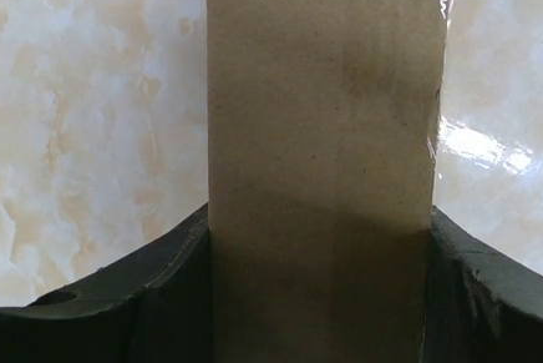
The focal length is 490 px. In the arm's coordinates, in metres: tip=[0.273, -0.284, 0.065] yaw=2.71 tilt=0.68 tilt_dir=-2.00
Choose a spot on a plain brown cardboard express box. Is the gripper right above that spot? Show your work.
Plain brown cardboard express box: at (325, 40)
Spot straight below the gripper: (317, 206)
Offset right in the picture ≈ 0.003 m
Offset up in the picture ≈ 0.049 m
Picture right, in the arm's axes = (cos(yaw), sin(yaw)) = (cos(2.71), sin(2.71)) = (-0.908, 0.418)
Picture up, in the arm's axes = (-sin(yaw), cos(yaw)) = (-0.418, -0.908)
Move = offset right * picture right + offset up * picture up = 0.003 * (-0.908, 0.418) + 0.049 * (-0.418, -0.908) = (-0.023, -0.043) m
Goal = tip + move = (0.273, -0.284) + (-0.023, -0.043) = (0.250, -0.327) m
Length of the move = sqrt((-0.023)^2 + (-0.043)^2) = 0.049 m
Lined up (within 0.02 m)? 0.049 >= 0.02, so no
